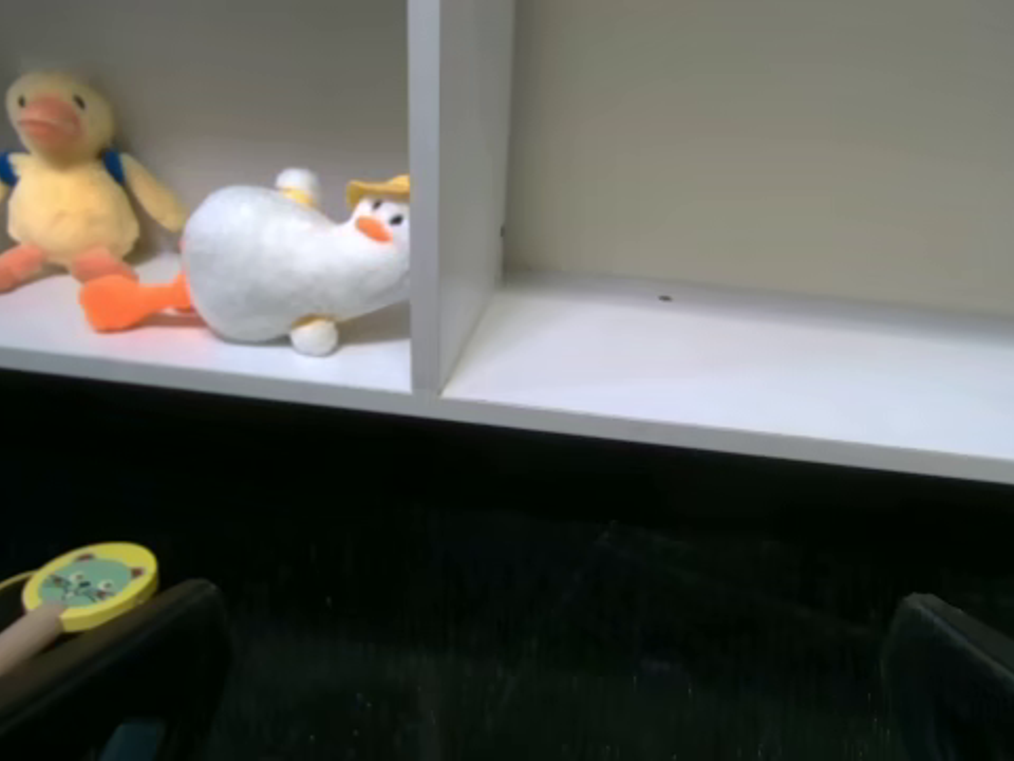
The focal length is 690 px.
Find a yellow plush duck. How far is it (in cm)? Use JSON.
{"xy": [45, 178], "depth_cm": 38.0}
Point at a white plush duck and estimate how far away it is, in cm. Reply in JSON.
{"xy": [290, 261], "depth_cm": 31.5}
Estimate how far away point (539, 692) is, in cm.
29.0
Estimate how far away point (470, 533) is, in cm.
37.5
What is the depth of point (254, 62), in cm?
40.4
